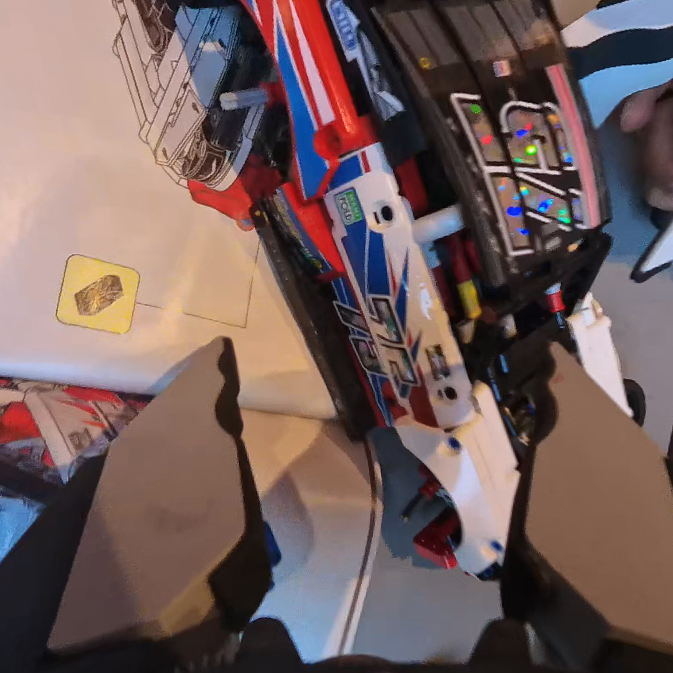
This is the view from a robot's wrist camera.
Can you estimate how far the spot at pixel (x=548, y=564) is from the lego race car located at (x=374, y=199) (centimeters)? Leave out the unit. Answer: 11.7
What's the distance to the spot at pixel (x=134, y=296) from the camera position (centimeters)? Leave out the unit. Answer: 15.3
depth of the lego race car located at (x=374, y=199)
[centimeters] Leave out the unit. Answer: 15.0
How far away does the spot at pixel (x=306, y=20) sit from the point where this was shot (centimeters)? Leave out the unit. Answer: 13.7
